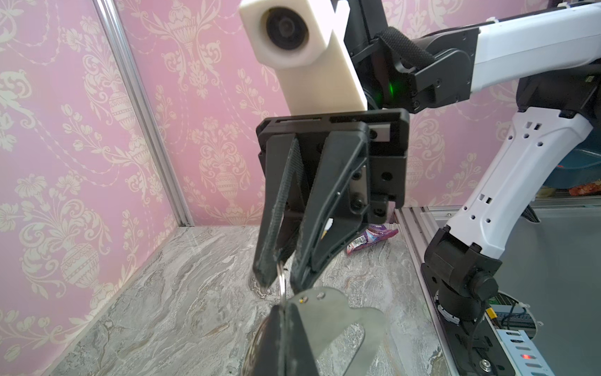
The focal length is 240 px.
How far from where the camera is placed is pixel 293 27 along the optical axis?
0.102 m

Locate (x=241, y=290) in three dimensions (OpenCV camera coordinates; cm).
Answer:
(-13.8, 21.9, 54.6)

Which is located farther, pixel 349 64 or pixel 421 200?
pixel 421 200

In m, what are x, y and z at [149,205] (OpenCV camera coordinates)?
(-0.481, 0.051, 0.722)

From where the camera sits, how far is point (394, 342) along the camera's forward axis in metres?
0.416

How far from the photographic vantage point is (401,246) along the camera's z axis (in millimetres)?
597

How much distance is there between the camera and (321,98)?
146 millimetres

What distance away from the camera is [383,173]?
0.517ft

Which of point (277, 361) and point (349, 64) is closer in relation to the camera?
point (277, 361)

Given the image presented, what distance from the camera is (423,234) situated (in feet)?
2.050

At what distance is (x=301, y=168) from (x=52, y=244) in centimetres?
62.6

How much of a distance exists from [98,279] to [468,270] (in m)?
0.774

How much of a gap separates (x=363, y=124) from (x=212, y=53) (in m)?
0.624

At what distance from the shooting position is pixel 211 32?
0.585 meters

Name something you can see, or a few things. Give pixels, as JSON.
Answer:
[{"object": "split ring", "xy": [281, 277]}]

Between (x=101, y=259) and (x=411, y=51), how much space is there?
0.751m

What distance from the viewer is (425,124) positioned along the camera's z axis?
62.2 cm

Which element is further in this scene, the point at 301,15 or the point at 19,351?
the point at 19,351
